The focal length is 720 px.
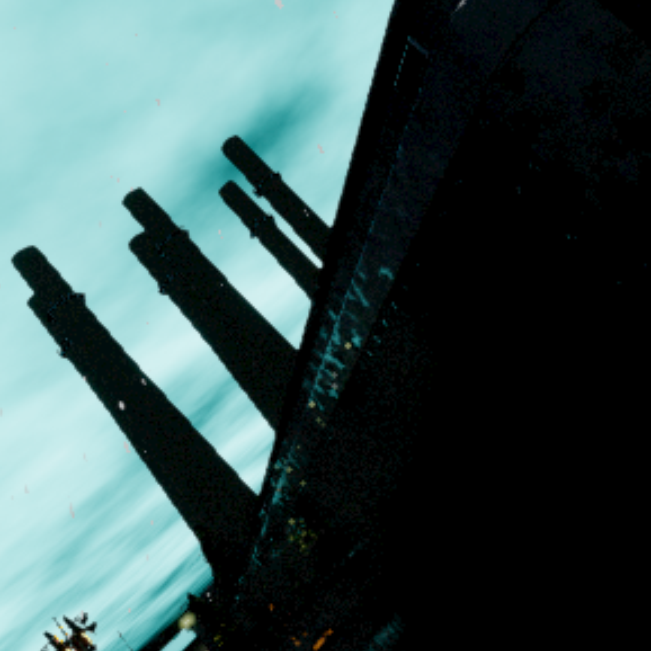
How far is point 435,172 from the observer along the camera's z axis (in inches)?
54.9

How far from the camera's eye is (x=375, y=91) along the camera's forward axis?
1.39 meters

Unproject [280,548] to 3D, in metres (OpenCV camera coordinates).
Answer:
(-0.28, 1.58, 5.90)

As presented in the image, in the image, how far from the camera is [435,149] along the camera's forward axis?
135 centimetres

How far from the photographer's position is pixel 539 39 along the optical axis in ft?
3.47

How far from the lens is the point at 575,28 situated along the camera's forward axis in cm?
105

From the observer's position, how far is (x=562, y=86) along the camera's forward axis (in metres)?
1.06

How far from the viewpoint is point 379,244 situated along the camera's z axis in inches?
69.4

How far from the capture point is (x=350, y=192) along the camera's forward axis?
1.76m

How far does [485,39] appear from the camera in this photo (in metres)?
1.09
